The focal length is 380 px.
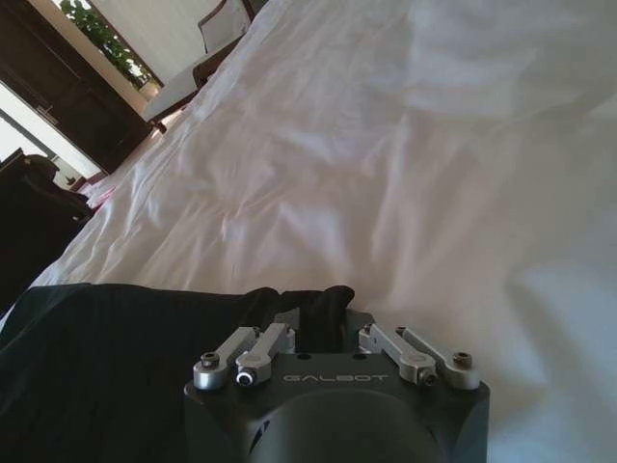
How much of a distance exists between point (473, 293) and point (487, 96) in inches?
6.85

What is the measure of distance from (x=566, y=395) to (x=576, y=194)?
9.4 cm

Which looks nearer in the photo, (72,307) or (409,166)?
(409,166)

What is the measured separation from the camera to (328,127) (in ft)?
1.33

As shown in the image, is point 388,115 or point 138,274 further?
point 138,274

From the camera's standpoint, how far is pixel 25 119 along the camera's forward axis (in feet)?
13.79

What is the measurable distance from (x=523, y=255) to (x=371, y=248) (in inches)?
3.70

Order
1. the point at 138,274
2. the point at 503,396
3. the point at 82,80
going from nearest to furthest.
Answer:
the point at 503,396 < the point at 138,274 < the point at 82,80

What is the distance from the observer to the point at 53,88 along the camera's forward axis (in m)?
4.18

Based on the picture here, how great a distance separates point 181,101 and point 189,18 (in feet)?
2.90

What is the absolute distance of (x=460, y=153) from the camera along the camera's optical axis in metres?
0.26

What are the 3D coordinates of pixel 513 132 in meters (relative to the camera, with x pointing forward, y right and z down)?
(0.235, 0.131, -0.064)

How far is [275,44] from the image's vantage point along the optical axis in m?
0.77

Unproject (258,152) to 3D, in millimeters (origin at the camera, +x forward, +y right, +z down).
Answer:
(463, -56, -101)

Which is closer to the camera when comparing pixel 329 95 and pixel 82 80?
pixel 329 95

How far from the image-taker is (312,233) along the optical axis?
0.972ft

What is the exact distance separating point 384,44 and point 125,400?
45.1 centimetres

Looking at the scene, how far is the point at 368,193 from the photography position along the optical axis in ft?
0.96

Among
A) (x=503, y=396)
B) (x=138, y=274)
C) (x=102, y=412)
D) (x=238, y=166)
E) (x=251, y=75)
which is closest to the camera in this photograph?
(x=503, y=396)

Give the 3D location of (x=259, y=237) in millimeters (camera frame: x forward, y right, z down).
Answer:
(332, -39, 3)

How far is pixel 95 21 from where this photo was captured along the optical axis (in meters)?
4.46

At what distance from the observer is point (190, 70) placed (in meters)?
3.50

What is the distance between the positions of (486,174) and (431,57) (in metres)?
0.20
